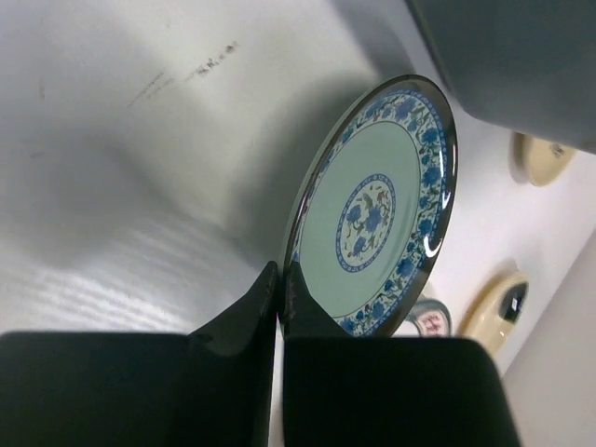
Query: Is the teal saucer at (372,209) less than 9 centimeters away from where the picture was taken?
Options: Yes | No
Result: No
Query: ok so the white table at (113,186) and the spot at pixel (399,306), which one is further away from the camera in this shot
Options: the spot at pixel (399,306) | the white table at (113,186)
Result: the spot at pixel (399,306)
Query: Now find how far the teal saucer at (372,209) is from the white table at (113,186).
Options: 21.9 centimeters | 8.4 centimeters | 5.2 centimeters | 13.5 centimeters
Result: 13.5 centimeters
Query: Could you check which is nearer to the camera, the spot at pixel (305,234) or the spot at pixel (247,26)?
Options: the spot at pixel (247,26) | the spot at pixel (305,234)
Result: the spot at pixel (247,26)
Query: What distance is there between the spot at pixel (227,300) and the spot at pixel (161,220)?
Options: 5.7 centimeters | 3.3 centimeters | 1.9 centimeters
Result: 5.7 centimeters
